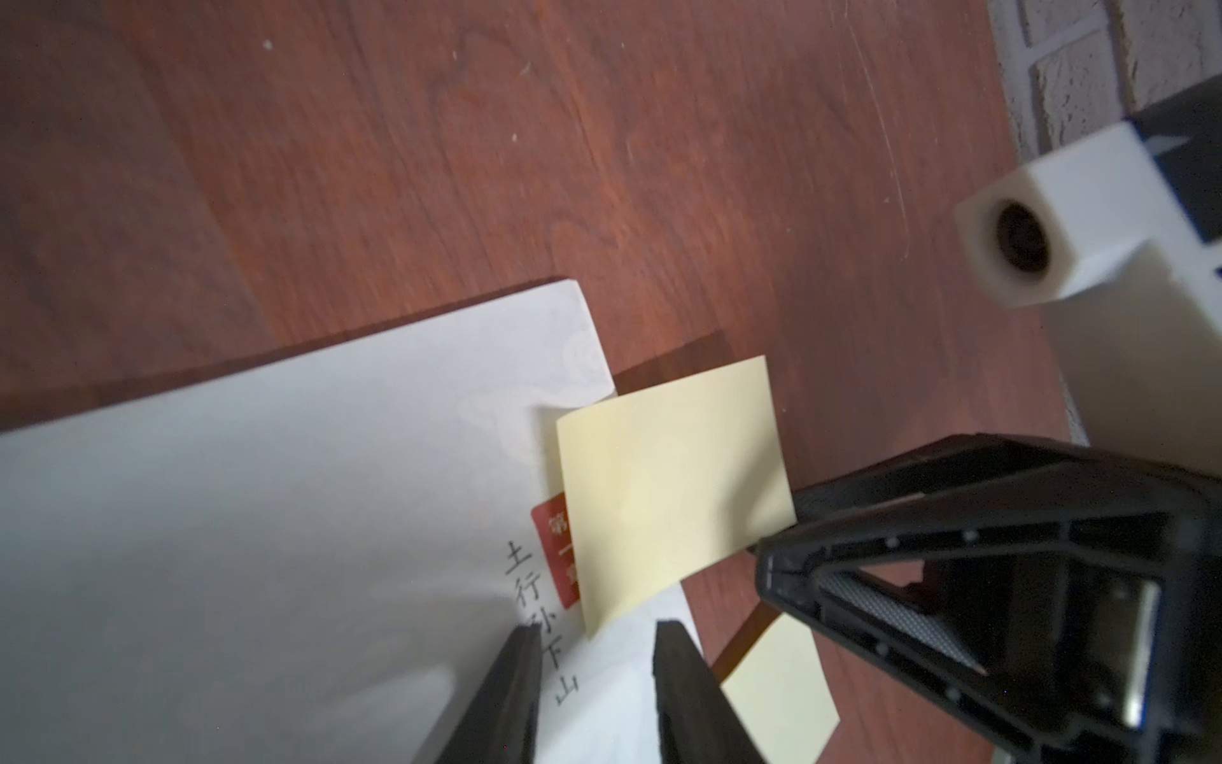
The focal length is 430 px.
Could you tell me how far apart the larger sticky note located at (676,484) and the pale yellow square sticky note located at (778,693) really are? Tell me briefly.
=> It comes to 8.6 cm.
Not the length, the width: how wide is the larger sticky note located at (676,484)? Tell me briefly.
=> Something like 5.2 cm.
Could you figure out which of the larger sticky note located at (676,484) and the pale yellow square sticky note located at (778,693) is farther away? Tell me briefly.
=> I'd go with the pale yellow square sticky note.
